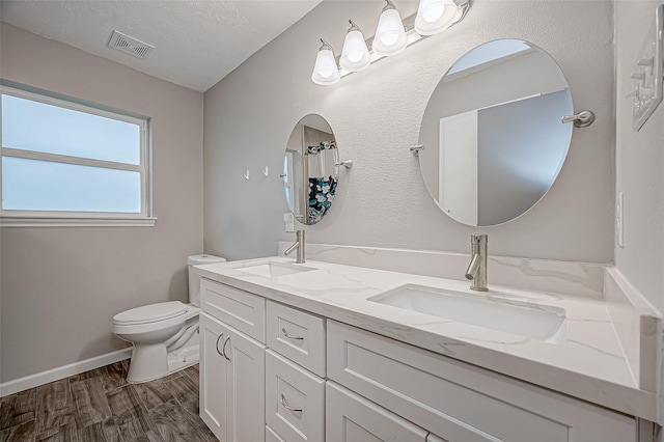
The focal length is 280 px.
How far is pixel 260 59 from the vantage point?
213 cm

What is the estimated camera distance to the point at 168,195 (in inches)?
102

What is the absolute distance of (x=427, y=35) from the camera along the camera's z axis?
1.17 m

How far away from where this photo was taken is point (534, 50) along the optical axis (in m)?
0.94

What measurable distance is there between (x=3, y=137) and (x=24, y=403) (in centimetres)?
173

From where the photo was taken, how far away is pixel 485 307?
87cm

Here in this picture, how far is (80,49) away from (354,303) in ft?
9.10

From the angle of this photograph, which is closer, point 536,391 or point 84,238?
point 536,391

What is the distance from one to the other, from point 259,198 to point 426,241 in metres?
1.35

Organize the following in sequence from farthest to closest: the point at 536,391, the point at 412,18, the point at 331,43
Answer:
1. the point at 331,43
2. the point at 412,18
3. the point at 536,391

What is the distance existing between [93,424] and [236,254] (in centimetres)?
128

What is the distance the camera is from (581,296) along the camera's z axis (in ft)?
2.76

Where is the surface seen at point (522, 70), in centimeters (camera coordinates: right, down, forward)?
(65, -52, 97)

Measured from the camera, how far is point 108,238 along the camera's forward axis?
7.40 feet

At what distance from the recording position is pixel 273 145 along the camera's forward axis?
2.02 metres

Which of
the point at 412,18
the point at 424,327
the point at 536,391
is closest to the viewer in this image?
the point at 536,391

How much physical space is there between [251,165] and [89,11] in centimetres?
129

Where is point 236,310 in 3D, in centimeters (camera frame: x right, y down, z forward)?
(-42, 39, 123)

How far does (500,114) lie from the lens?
1016mm

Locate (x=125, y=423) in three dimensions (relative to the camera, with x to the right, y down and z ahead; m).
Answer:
(-1.15, 1.13, 1.57)

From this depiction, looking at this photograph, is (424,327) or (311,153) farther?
(311,153)

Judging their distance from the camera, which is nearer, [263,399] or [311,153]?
[263,399]

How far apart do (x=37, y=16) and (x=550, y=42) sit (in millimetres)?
2764
